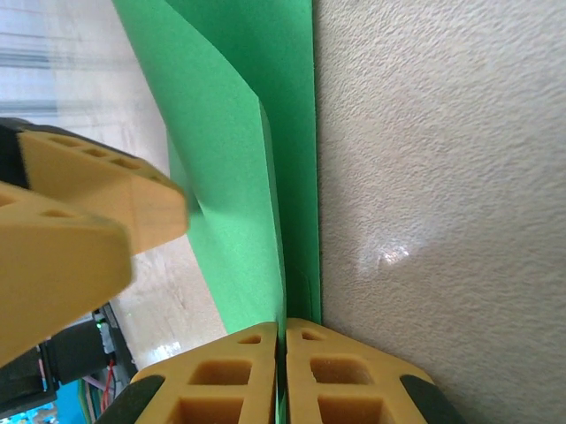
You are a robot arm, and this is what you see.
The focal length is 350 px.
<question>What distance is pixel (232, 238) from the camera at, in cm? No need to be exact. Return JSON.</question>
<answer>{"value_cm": 11}</answer>
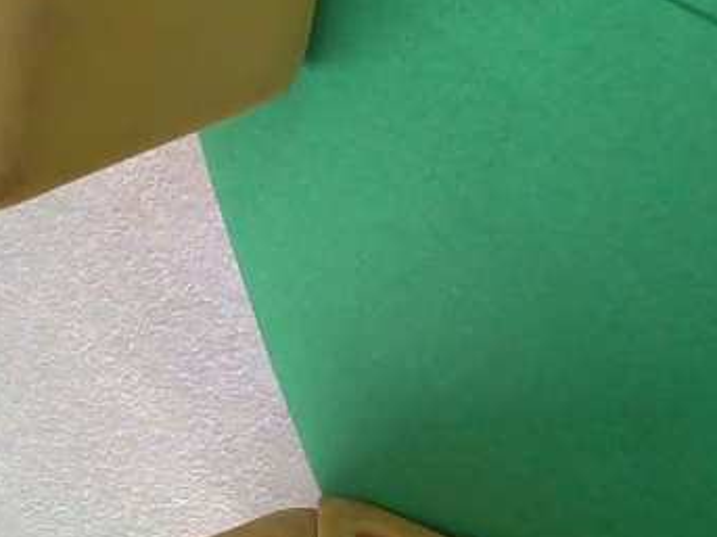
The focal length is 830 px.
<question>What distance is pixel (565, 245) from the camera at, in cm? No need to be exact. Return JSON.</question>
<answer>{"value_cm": 7}</answer>
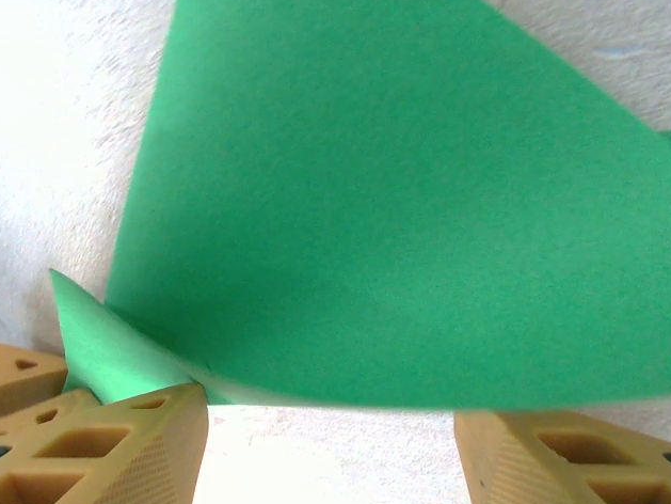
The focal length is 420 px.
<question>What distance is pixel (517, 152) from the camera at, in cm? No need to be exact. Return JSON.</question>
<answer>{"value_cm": 6}</answer>
